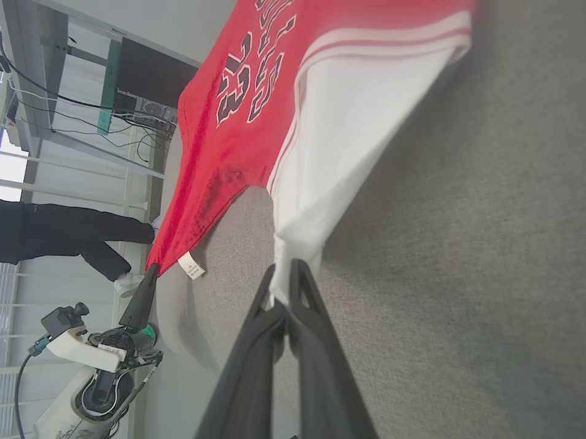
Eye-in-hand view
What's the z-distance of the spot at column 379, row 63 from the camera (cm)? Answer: Measured from the camera, the spot at column 379, row 63 is 11.5 cm away.
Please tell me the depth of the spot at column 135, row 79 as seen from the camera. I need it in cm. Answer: The spot at column 135, row 79 is at a depth of 111.7 cm.
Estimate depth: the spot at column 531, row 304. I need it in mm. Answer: The depth of the spot at column 531, row 304 is 98 mm.
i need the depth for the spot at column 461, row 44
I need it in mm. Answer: Seen from the camera, the spot at column 461, row 44 lies at a depth of 109 mm.
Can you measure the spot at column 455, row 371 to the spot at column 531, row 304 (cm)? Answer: From the spot at column 455, row 371 to the spot at column 531, row 304 it is 3.9 cm.
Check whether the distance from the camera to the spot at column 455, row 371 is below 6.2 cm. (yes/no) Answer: No.
